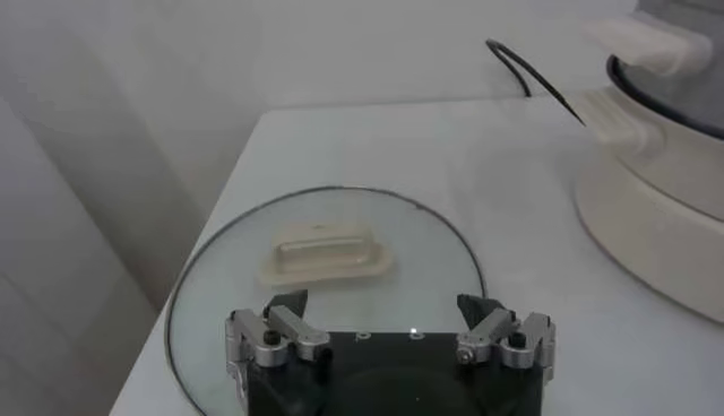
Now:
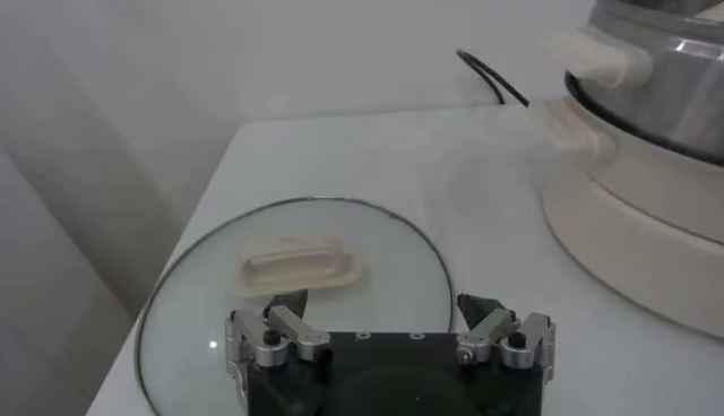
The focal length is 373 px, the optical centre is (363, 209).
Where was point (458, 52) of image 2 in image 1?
[487, 42]
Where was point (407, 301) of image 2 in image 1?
[437, 292]
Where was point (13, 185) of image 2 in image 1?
[42, 169]
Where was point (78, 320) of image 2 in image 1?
[102, 303]
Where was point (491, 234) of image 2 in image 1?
[521, 228]
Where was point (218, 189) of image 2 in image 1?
[243, 176]
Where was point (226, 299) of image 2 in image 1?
[256, 285]
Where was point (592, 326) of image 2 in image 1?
[628, 323]
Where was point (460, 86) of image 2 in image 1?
[487, 77]
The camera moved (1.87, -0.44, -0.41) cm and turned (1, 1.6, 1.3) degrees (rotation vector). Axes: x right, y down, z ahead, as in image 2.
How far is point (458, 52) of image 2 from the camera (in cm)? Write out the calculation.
In image 1: (487, 42)
Lens distortion: small
With the camera's turn undone = (487, 42) rotated by (-1, -1.6, -1.3) degrees = (471, 49)
Parallax in x = 471 - 458 = 13 px
Pixels from centre = 471 - 363 = 108 px
Depth = (focal length * move right - pixels from centre * move ahead) / parallax = (373 * 1.87 - 108 * (-0.41)) / 13 = (697.51 - (-44.28)) / 13 = 741.79 / 13 = 57.1 cm
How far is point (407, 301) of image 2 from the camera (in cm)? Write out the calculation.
In image 1: (437, 292)
Lens distortion: small
With the camera's turn undone = (437, 292) rotated by (-1, -1.6, -1.3) degrees = (428, 297)
Parallax in x = 428 - 407 = 21 px
Pixels from centre = 428 - 363 = 65 px
Depth = (focal length * move right - pixels from centre * move ahead) / parallax = (373 * 1.87 - 65 * (-0.41)) / 21 = (697.51 - (-26.65)) / 21 = 724.16 / 21 = 34.5 cm
